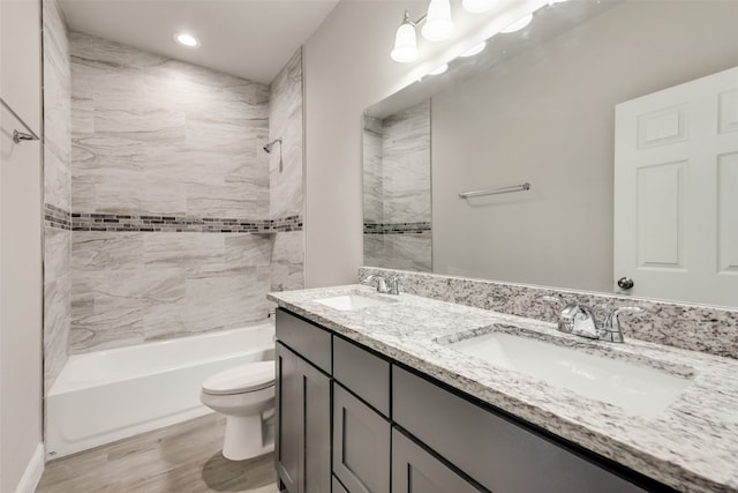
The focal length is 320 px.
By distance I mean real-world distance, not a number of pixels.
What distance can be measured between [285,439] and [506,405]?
48.2 inches

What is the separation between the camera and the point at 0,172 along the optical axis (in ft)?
4.06

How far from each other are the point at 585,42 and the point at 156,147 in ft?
9.70

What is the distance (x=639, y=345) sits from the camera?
0.80m

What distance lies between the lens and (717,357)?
0.72m

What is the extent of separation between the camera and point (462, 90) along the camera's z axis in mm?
1371

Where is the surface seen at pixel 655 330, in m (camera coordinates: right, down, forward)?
(0.73, 0.21, 0.82)

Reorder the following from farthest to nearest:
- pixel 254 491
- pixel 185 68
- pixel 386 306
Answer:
pixel 185 68 → pixel 254 491 → pixel 386 306

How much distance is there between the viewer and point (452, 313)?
116 centimetres

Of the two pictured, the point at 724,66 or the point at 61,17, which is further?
the point at 61,17

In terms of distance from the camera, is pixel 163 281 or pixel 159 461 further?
pixel 163 281

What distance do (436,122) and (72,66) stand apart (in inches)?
108

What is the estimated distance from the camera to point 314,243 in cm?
244

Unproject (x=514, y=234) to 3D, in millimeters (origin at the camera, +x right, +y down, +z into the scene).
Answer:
(540, -43, 1190)

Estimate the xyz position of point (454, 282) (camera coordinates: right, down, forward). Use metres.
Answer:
(0.36, 0.15, 1.36)

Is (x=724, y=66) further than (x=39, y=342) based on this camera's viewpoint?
No

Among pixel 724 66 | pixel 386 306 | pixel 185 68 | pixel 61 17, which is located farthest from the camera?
pixel 185 68

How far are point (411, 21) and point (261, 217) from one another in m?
2.25

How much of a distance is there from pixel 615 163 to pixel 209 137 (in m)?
3.01

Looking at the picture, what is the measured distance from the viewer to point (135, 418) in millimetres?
2018

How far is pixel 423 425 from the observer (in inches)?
28.3

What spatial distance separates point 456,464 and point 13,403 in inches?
72.4

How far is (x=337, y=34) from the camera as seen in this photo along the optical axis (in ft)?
7.04
